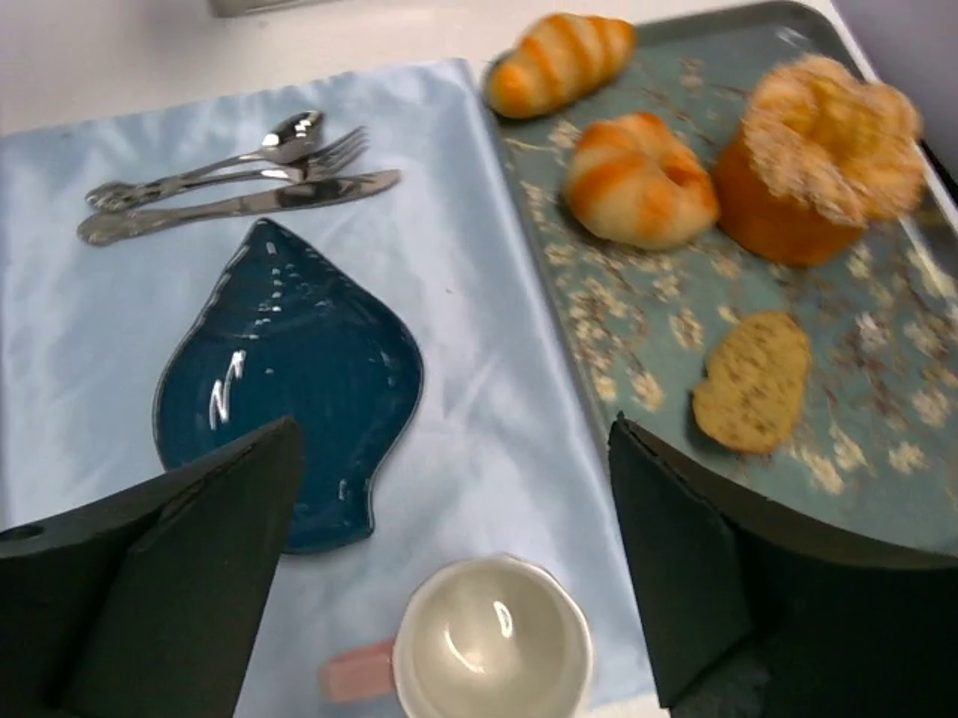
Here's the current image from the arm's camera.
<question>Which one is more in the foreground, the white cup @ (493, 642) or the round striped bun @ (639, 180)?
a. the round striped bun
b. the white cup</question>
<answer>b. the white cup</answer>
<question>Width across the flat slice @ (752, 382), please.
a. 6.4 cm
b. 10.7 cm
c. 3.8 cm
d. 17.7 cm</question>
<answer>a. 6.4 cm</answer>
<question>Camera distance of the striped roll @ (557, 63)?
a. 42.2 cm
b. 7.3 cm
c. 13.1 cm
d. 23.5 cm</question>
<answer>a. 42.2 cm</answer>
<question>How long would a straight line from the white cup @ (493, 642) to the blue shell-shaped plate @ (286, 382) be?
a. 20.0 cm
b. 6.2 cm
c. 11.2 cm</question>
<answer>a. 20.0 cm</answer>
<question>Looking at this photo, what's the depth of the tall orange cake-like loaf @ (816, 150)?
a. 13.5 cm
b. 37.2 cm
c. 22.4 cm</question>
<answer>b. 37.2 cm</answer>
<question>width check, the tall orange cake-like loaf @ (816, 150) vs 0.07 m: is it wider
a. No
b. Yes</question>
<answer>b. Yes</answer>
